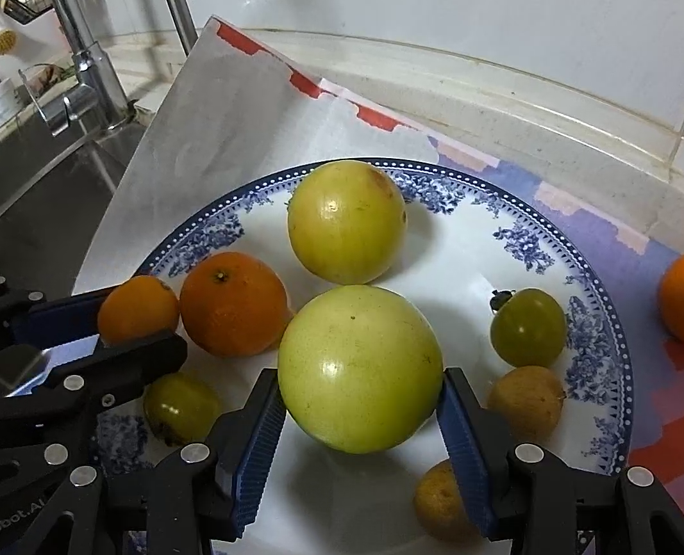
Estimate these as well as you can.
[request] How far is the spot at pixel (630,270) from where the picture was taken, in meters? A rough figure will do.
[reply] 0.15
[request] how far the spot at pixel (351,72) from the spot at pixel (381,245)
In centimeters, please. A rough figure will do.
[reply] 14
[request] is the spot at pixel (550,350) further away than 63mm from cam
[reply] Yes.
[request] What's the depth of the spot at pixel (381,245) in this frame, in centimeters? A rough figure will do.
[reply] 15
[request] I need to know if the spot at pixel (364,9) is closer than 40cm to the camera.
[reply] Yes.
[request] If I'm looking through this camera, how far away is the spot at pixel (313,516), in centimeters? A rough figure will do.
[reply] 11
